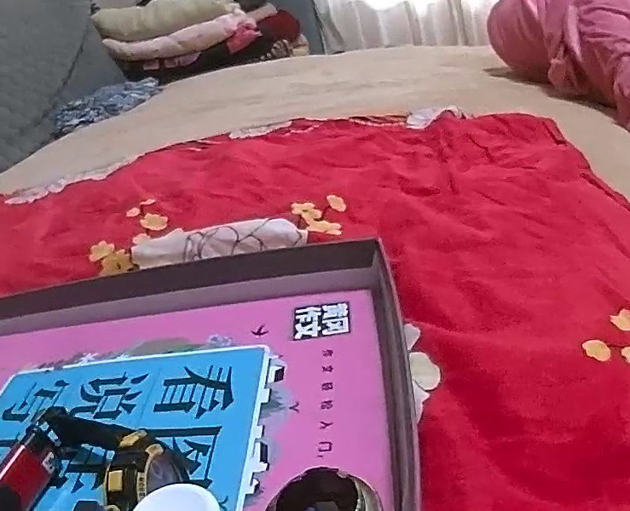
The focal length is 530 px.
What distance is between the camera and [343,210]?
1.443ft

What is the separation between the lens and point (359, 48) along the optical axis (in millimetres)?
2677

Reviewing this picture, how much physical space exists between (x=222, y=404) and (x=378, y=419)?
74 mm

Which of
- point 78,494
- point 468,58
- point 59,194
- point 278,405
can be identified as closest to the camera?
point 78,494

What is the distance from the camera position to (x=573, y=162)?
1.607ft

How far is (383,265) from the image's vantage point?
11.18 inches

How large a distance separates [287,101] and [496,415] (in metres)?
0.862

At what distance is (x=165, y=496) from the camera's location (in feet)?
0.428

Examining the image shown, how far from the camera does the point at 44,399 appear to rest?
0.840 ft

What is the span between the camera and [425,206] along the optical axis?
0.422m

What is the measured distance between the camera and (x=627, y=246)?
1.096ft

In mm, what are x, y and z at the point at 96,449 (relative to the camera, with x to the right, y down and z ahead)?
(-99, 87, 213)

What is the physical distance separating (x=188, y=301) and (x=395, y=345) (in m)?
0.147

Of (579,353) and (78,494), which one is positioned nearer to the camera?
(78,494)

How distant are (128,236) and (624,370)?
0.391m

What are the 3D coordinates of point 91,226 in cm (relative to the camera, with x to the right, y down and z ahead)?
(-20.9, -3.3, 47.1)

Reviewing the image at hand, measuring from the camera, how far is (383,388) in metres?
0.227

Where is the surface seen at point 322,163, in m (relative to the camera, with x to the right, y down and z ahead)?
(0.010, -0.096, 0.548)

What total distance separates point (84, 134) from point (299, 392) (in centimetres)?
109.2

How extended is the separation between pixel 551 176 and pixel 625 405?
29.1cm

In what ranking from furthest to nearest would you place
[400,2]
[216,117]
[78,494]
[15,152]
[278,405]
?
[400,2], [15,152], [216,117], [278,405], [78,494]

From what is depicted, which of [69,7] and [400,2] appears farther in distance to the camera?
[400,2]

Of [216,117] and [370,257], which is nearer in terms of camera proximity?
[370,257]
